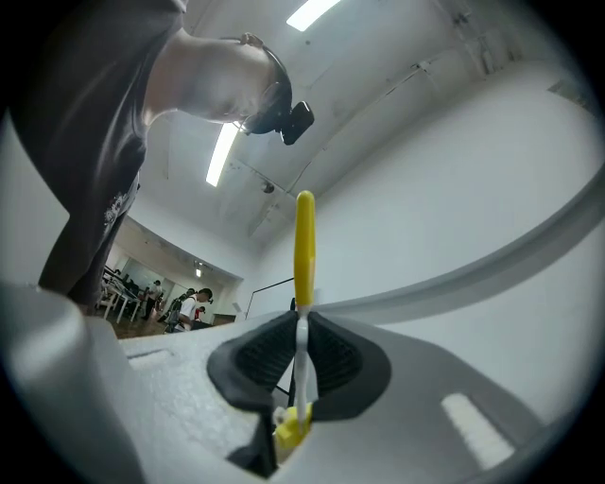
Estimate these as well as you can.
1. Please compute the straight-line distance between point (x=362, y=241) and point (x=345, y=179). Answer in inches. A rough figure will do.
46 inches
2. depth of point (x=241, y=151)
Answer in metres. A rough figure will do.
2.00 metres
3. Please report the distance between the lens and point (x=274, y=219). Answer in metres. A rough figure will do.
2.85 metres
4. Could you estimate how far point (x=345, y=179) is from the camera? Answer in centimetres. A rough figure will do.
189 centimetres
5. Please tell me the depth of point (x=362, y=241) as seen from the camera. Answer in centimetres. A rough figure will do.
114 centimetres
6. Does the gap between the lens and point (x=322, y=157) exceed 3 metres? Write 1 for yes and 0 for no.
0
